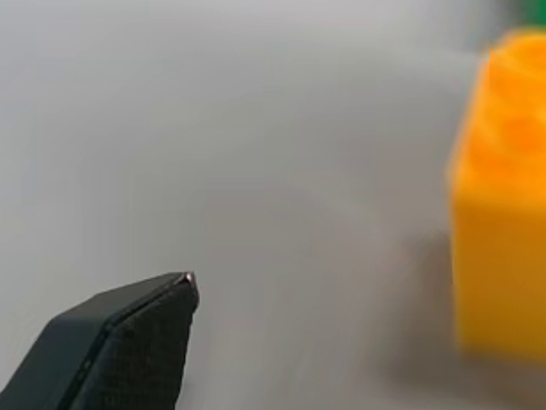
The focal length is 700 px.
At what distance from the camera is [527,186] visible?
3.54 inches

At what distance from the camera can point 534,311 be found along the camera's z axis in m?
0.099

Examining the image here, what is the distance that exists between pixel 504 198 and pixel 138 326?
49 mm

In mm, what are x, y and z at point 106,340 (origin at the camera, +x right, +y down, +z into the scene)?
(-17, 14, 75)

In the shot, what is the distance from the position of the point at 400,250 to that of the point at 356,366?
0.026 metres

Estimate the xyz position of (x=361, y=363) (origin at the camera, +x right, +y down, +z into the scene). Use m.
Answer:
(0.015, 0.027, 0.117)

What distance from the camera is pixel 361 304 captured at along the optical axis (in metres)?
0.124

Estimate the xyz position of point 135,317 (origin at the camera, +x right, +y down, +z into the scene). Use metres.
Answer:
(-0.015, 0.013, 0.081)

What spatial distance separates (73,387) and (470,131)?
63mm

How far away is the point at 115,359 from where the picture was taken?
0.074 metres

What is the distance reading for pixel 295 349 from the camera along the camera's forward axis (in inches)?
4.77

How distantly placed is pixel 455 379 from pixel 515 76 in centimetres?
4.9

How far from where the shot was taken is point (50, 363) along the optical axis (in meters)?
0.072

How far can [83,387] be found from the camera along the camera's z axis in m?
0.068

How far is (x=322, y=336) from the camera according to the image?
0.400ft

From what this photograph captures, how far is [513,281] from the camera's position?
0.321 ft
